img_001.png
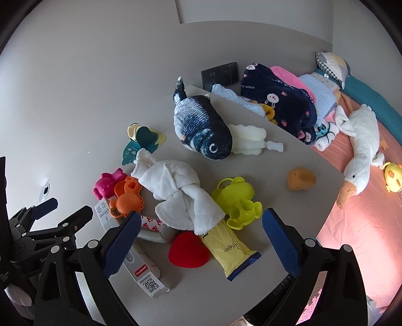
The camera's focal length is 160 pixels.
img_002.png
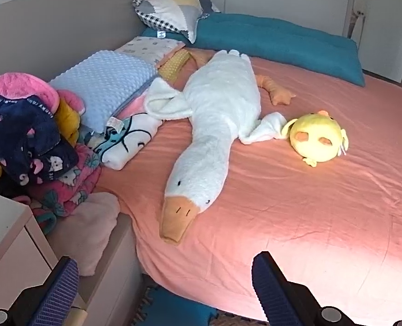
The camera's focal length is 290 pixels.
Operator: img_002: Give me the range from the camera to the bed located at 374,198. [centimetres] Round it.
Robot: 78 centimetres.
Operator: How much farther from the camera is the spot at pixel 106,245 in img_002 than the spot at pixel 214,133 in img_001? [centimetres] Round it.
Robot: 43 centimetres.
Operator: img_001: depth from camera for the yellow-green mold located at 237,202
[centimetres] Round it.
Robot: 18 centimetres.
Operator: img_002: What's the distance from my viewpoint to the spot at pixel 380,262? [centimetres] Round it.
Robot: 63 centimetres.
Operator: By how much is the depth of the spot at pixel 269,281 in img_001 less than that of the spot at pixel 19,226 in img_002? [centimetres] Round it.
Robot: 16 centimetres.
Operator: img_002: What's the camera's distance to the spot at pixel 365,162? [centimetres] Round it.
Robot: 91 centimetres.
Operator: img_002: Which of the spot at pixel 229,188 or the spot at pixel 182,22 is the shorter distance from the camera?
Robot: The spot at pixel 229,188.
